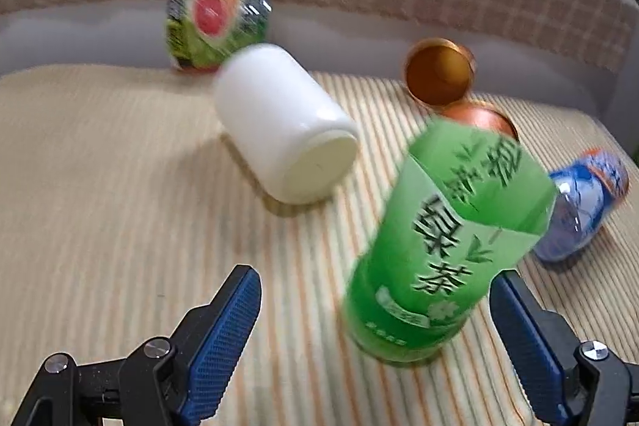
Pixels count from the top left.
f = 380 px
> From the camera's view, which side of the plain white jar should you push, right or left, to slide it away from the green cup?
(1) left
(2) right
(2)
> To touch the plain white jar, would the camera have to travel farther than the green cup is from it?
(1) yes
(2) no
(1)
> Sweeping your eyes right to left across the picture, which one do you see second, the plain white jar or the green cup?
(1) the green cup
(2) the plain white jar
(2)
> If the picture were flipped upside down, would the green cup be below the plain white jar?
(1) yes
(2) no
(2)
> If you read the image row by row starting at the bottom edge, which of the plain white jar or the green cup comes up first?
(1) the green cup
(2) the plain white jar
(1)
